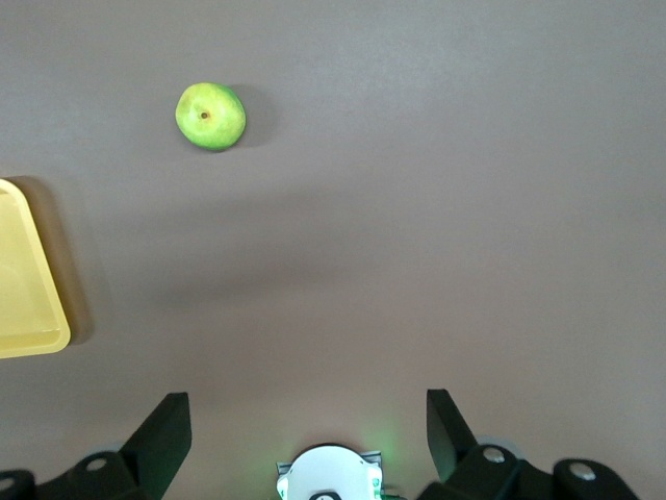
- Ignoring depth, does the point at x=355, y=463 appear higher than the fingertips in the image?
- No.
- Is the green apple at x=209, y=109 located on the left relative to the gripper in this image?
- Yes.
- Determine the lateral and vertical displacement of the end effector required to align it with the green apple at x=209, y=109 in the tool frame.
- 13.5 cm to the left, 19.0 cm up.
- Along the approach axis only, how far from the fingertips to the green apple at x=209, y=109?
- 33.8 cm.
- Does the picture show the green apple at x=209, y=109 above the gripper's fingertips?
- Yes.
